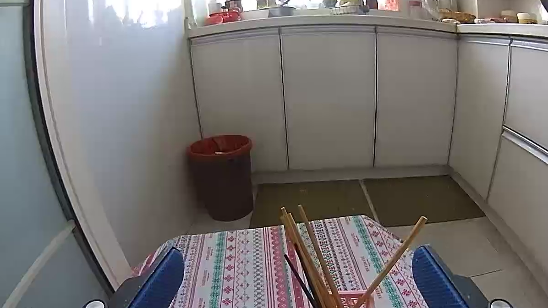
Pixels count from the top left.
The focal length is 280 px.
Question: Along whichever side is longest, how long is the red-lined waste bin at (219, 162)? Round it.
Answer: 37 cm end to end.

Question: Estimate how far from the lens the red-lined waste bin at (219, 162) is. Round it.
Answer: Depth: 103 cm.

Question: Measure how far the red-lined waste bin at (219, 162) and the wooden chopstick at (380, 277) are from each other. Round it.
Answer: Straight line: 82 cm.

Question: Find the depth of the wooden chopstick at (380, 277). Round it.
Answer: I'd say 33 cm.

